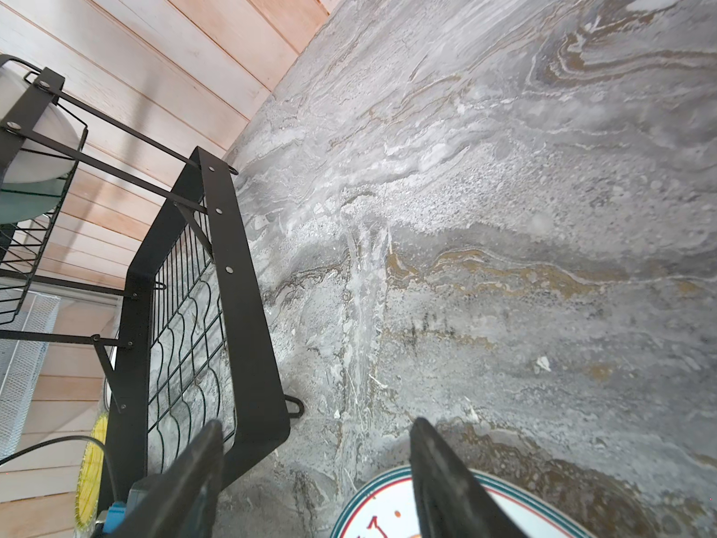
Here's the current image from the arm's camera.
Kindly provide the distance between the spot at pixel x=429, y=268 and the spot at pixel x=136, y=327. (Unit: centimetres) 49.5 cm
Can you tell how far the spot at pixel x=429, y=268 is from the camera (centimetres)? 22.1 cm
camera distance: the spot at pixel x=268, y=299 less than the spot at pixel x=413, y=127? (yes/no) No
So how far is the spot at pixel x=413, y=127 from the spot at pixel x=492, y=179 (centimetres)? 8.8 cm
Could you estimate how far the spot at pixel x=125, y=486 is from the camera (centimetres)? 33.4 cm
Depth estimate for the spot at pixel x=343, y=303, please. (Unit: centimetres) 26.1 cm
